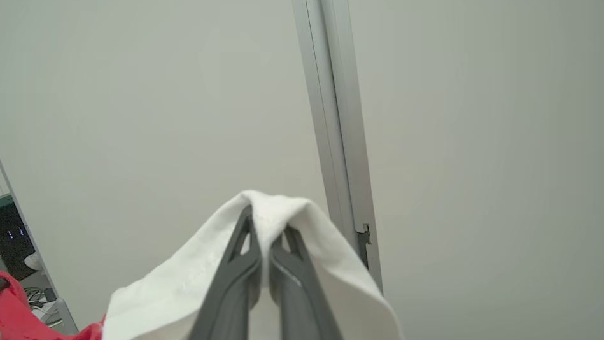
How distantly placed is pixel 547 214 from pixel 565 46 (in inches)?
6.76

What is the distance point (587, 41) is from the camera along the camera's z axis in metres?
0.324

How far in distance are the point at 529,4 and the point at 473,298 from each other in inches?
13.24

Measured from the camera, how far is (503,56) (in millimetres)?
354

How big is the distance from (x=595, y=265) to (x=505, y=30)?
266 millimetres

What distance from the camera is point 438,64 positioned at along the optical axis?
0.379 m

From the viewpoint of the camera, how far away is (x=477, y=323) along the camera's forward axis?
42.2cm

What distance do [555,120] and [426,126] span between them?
12.1 centimetres

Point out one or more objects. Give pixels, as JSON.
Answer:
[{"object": "dark computer tower", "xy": [9, 235]}]

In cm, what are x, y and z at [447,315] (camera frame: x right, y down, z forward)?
(19.4, 19.6, 43.7)

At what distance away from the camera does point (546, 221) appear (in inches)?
14.53

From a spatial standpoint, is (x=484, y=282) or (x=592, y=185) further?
(x=484, y=282)

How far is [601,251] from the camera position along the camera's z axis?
353mm

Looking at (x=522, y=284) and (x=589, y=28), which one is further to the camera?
(x=522, y=284)

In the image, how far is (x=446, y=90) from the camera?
1.253ft

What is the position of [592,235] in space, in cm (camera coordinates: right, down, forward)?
(30.3, 6.9, 35.3)

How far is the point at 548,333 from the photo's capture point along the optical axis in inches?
15.35
